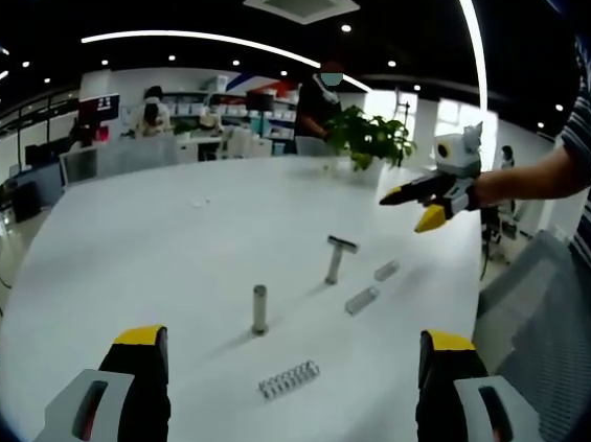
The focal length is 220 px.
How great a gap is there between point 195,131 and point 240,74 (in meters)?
2.307

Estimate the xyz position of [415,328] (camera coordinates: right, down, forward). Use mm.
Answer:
(143, 127, 212)

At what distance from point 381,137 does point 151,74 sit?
5044 mm

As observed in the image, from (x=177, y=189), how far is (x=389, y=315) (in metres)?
0.648

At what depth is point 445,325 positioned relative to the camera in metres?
0.212

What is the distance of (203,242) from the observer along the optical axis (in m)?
0.349

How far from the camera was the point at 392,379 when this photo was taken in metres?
0.152

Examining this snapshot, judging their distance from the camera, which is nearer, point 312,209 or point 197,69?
point 312,209

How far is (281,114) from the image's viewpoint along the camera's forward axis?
203.60 inches

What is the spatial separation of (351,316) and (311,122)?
144.8 cm

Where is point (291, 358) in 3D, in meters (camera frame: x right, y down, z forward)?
(-0.004, 0.127, 0.176)

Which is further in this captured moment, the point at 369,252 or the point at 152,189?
the point at 152,189

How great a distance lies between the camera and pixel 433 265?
34.5cm

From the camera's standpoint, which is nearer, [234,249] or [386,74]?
[234,249]

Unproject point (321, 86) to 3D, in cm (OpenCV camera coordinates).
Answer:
(18.2, -96.6, 136.7)

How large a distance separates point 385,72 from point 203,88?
4103 millimetres

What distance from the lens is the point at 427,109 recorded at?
396.2cm

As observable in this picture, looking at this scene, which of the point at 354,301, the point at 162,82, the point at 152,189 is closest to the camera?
the point at 354,301

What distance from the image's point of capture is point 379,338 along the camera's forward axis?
0.663 ft

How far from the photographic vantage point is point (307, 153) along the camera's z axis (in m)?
1.528

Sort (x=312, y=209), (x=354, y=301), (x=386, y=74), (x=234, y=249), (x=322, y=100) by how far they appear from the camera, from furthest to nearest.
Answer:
(x=386, y=74) → (x=322, y=100) → (x=312, y=209) → (x=234, y=249) → (x=354, y=301)

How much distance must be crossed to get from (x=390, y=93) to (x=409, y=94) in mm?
521

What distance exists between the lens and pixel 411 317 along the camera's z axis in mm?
231
